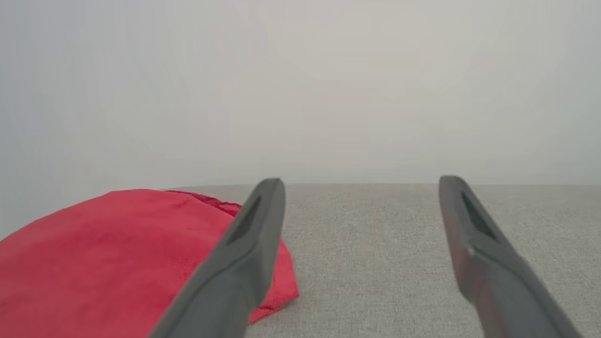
> What's the distance to point (65,81) from the camera position?
Options: 26.2 in | 54.0 in
26.2 in
> what is distance of point (84,179) to the camera
Options: 29.8 in | 17.3 in
29.8 in
> Distance, point (563,46) to the garment at (67,294)?
Options: 26.7 in | 6.9 in | 52.4 in | 13.6 in
26.7 in
> From the camera's point of view, is the garment at (67,294) more than 30 in away?
Options: Yes | No
No
> Which of point (217,260) and point (145,73) is at the greater distance from the camera?
Options: point (217,260) | point (145,73)
point (145,73)
> Could you estimate how far point (395,302) is from the camera?
Options: 21.5 in | 12.4 in
12.4 in
> how far away is point (476,84) from the camera in this shot
Options: 37.7 in | 62.5 in | 22.7 in
22.7 in
> Please report the distance between the lens and point (563,46).
Options: 42.8 in | 21.1 in | 10.4 in | 5.2 in
21.1 in
